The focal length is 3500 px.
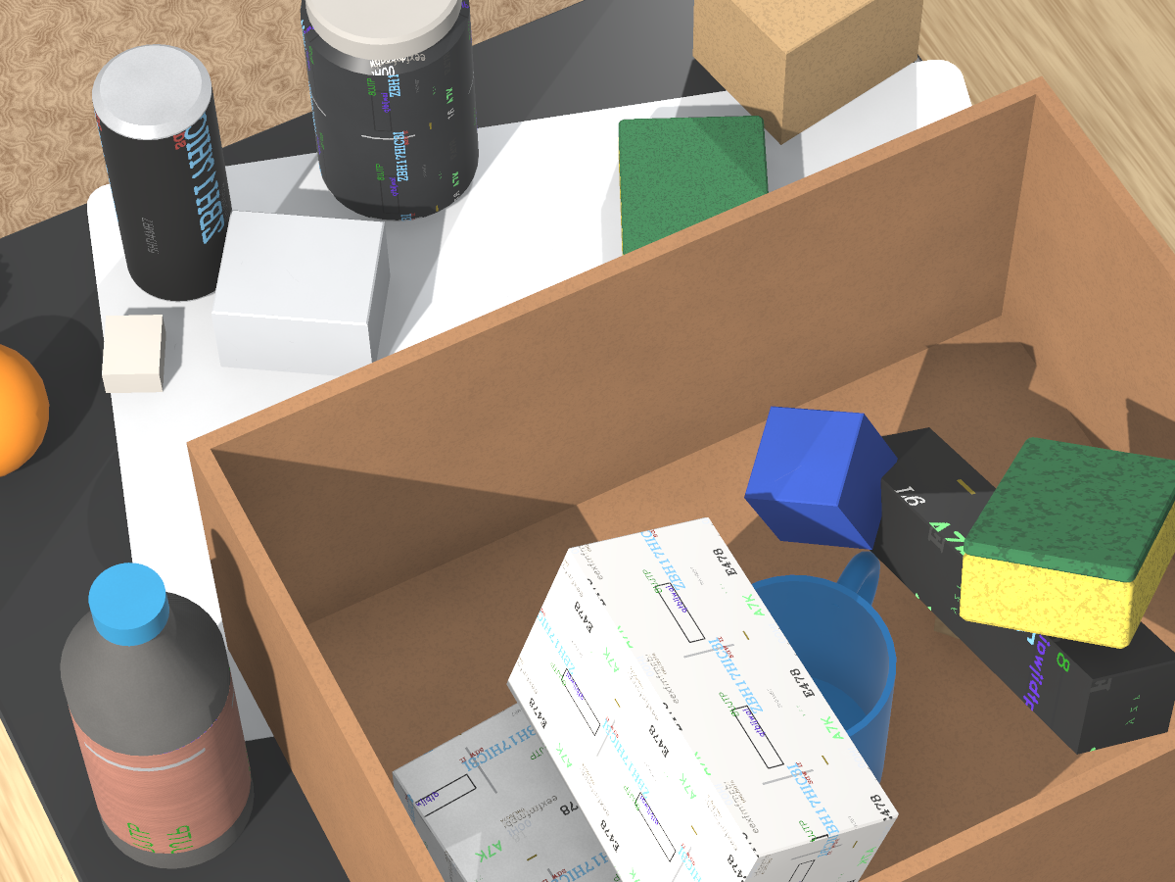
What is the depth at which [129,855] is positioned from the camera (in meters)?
1.493

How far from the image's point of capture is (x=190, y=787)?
1.435 metres

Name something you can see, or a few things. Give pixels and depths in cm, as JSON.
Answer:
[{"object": "box", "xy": [692, 720], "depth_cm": 133.5}]

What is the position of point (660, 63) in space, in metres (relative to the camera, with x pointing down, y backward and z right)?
(-0.186, -1.723, 0.036)

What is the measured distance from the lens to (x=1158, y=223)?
7.996 feet

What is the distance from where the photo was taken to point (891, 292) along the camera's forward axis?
1.569 metres

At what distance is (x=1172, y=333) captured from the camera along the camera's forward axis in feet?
4.808

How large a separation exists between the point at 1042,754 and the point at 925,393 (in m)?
0.191

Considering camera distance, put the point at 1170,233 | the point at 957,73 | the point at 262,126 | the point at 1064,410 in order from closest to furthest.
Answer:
the point at 1064,410 → the point at 957,73 → the point at 262,126 → the point at 1170,233

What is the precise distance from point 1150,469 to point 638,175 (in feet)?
1.095

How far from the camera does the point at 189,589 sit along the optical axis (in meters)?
1.565

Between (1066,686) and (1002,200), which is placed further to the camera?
(1002,200)

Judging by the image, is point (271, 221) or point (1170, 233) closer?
point (271, 221)

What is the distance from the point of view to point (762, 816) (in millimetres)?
1313

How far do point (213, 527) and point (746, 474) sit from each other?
27.6 cm

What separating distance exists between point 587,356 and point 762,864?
0.272 meters

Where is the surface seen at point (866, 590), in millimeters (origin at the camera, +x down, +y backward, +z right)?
(64, -1511, 120)

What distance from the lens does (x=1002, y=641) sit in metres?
1.416
